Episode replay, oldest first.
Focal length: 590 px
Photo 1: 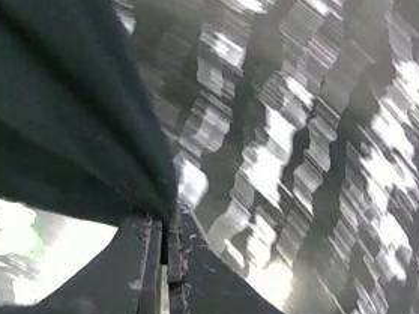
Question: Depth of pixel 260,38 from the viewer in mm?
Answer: 435 mm

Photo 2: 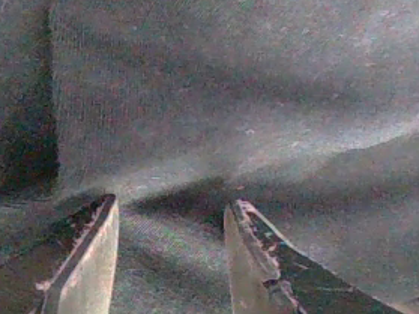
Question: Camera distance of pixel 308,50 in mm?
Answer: 135 mm

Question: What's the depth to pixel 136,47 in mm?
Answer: 119 mm

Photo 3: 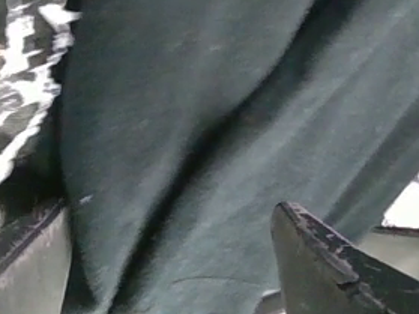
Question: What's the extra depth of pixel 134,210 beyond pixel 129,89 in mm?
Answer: 28 mm

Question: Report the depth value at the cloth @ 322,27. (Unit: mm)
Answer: 151 mm

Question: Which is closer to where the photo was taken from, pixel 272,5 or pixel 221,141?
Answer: pixel 272,5

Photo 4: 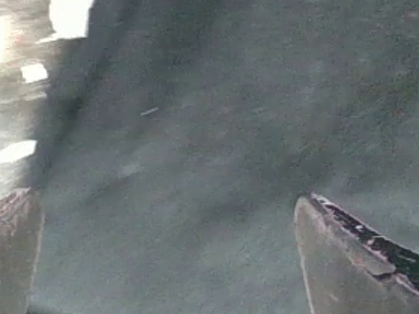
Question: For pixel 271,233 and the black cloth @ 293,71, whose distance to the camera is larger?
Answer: pixel 271,233

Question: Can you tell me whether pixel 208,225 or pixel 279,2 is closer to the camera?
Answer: pixel 279,2

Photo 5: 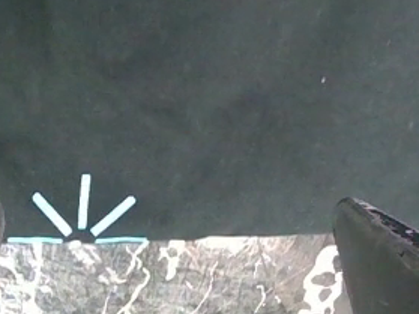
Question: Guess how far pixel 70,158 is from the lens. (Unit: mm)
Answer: 215 mm

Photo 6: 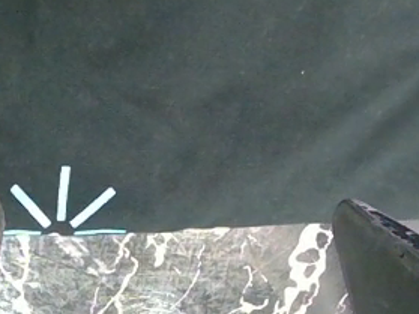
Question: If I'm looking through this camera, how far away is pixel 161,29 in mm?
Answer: 220 mm

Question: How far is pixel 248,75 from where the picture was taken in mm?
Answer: 243 mm

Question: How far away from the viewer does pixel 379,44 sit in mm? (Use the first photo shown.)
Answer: 471 mm

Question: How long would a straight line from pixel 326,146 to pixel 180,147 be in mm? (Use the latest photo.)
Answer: 73 mm

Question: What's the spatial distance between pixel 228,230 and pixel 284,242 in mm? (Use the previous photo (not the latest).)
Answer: 54 mm

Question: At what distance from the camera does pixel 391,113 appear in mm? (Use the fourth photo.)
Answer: 165 mm

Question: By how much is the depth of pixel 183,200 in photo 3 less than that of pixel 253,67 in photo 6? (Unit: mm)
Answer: 75 mm

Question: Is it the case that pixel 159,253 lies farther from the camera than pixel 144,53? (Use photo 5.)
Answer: yes

